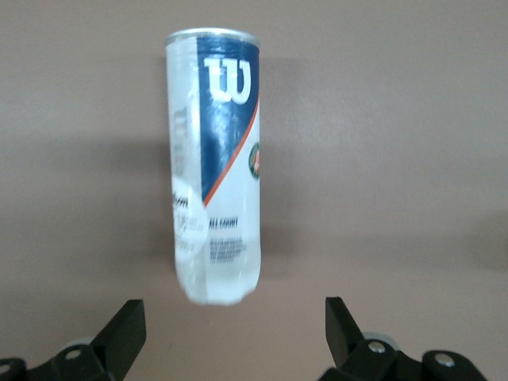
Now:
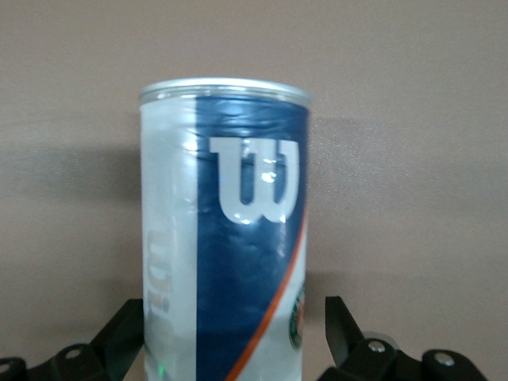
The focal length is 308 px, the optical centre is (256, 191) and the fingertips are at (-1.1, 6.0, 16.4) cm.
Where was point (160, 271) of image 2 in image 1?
[181, 131]
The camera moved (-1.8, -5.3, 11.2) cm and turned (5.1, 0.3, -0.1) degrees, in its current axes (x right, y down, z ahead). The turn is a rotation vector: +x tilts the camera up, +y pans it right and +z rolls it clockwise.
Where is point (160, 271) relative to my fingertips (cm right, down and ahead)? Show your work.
Same point in image 1: (181, 131)
Lens distortion: small
Without the rotation = (181, 131) rotated by (-5.1, -0.3, 0.1) degrees = (180, 159)
Parallax in y = 159 - 271 = -112 px
Pixels from centre = 159 - 191 = -32 px
Depth = (focal length × move down - pixels from centre × move ahead) / parallax = (308 × (-5.3) - (-32) × 11.2) / (-112) = (-1632.4 - (-358.4)) / (-112) = -1274 / (-112) = 11.4 cm
Right of the camera = (x - centre x) × depth / focal length = (160 - 256) × 11.4 / 308 = -3.6 cm
Down from the camera = (y - centre y) × depth / focal length = (271 - 191) × 11.4 / 308 = 3.0 cm
From the fingertips = (right, down, depth) - fingertips = (-3.6, 3.0, 11.4) - (-1.1, 6.0, 16.4) = (-2.5, -3.0, -5.0) cm
Between the fingers? no
